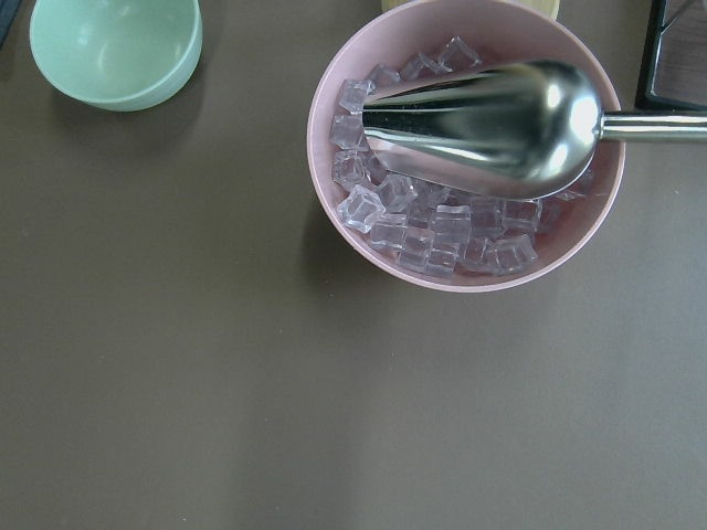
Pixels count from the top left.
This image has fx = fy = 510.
At what distance from the camera does the point at 10,508 appear?
about 396 millimeters
What's the as-the-crow-flies distance from the point at 519,234 to the point at 10,508?
about 441 millimeters
So how far is the point at 538,338 from the point at 169,86?
about 349 millimeters
Check: the point at 169,86 nearer than 900 millimeters to camera?
yes
Estimate the distance between the camera and the point at 538,338.
about 394 millimeters
How far does the point at 107,356 lie from the point of view of this shot?
about 412 millimeters
Tell me if the point at 178,298 is nearer to the camera than 900 millimeters.
yes
depth of the point at 686,250
about 398 millimeters
